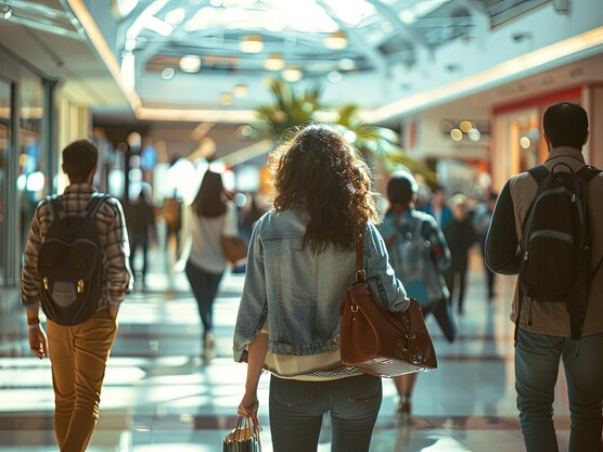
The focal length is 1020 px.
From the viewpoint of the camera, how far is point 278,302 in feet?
11.1

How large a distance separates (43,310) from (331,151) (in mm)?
1904

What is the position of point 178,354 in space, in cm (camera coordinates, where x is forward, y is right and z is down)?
(960, -116, 122)

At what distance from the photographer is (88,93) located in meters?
18.9

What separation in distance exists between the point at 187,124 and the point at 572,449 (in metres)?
33.1

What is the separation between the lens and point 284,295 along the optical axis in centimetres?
338

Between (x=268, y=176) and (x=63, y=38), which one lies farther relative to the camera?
(x=63, y=38)

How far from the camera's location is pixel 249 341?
340cm

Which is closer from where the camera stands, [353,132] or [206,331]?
[206,331]

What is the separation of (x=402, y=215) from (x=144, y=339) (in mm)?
4700

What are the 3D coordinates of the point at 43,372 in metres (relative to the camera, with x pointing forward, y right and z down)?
(8.56, -2.17, 1.23)

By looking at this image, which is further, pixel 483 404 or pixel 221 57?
pixel 221 57

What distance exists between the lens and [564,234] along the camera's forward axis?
161 inches

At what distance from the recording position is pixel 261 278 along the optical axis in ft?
11.2

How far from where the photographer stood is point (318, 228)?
330cm

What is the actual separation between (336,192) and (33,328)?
2034mm

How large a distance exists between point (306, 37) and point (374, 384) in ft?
90.5

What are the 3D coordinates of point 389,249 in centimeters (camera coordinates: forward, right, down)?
(675, 58, 16)

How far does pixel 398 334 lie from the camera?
10.8 ft

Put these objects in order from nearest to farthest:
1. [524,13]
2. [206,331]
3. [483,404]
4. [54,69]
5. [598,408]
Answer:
[598,408] < [483,404] < [206,331] < [54,69] < [524,13]

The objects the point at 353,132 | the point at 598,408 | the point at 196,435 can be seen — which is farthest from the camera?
the point at 353,132

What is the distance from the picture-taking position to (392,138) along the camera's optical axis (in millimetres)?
20950

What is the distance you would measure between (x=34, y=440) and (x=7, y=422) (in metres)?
0.59
